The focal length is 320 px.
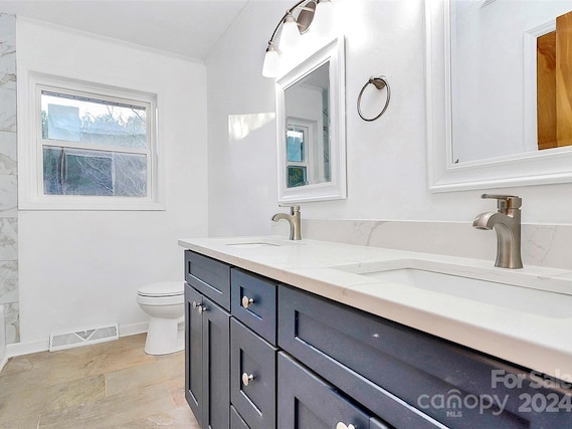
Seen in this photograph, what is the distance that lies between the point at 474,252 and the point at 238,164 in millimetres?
1751

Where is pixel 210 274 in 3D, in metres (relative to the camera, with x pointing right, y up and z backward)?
(-0.29, -0.23, -1.20)

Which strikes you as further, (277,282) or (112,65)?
(112,65)

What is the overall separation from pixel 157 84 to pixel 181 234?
1.33m

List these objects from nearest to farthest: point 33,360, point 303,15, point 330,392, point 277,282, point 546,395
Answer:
1. point 546,395
2. point 330,392
3. point 277,282
4. point 303,15
5. point 33,360

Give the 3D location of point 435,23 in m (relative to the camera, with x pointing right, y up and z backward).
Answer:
(0.47, 0.60, -1.01)

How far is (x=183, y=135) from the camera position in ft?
9.29

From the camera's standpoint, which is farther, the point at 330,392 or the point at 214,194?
the point at 214,194

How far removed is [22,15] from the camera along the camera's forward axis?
2.18 metres

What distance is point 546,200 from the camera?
2.57ft

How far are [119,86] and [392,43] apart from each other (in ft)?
7.51

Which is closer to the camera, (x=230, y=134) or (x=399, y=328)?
(x=399, y=328)

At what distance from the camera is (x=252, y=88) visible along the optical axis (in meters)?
2.12

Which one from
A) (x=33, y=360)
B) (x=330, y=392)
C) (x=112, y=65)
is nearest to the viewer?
(x=330, y=392)

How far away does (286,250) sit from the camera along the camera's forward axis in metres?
1.18

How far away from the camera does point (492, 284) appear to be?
767 millimetres

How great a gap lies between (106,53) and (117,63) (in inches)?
4.0

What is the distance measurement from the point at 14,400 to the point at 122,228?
4.22ft

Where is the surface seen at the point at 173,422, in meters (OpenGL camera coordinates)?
(-0.54, -1.00, -1.50)

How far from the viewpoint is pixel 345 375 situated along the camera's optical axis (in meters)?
0.58

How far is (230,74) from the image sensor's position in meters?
2.45

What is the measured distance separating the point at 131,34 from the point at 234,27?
33.5 inches

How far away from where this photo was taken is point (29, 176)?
88.1 inches
